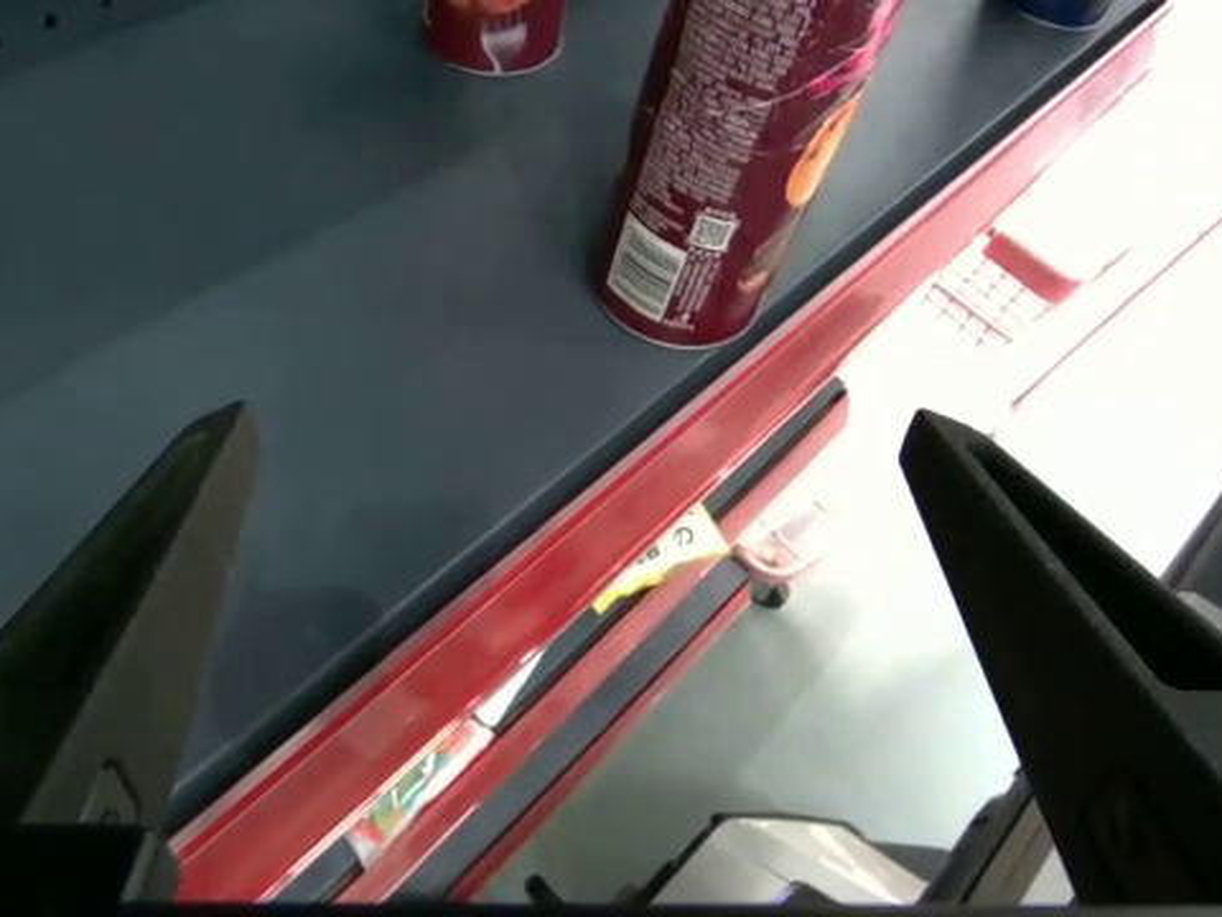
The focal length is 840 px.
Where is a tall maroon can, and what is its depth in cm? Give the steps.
Location: (731, 154)
Endpoints: (635, 128), (818, 184)
Span in the image = √((818 − 635)² + (184 − 128)²) = 191 px
Real span ≈ 5.8 cm
Depth = focal length × real span ÷ span in the image = 840 × 5.8 ÷ 191 = 25.5 cm
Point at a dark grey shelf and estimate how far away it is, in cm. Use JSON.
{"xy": [169, 281], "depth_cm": 28.5}
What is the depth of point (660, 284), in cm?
28.0
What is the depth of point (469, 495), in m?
0.254
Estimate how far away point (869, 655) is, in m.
1.251
